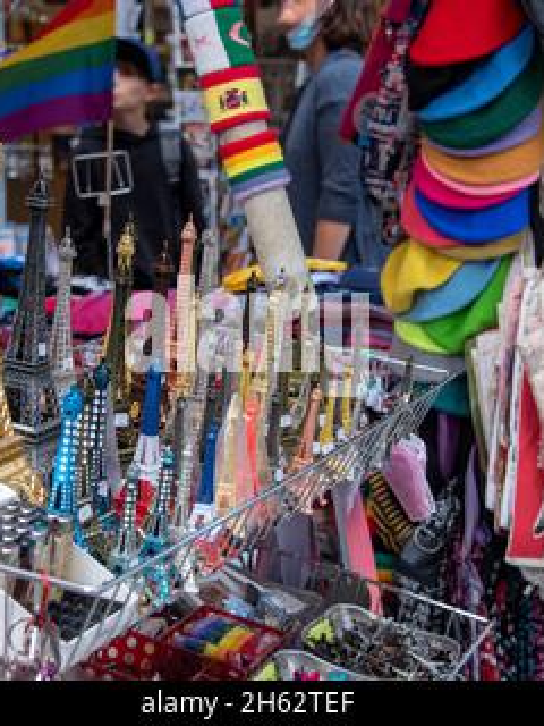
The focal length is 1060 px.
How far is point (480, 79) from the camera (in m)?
1.68
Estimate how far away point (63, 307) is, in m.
1.22
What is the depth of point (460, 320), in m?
1.83
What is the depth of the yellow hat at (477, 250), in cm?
178.6
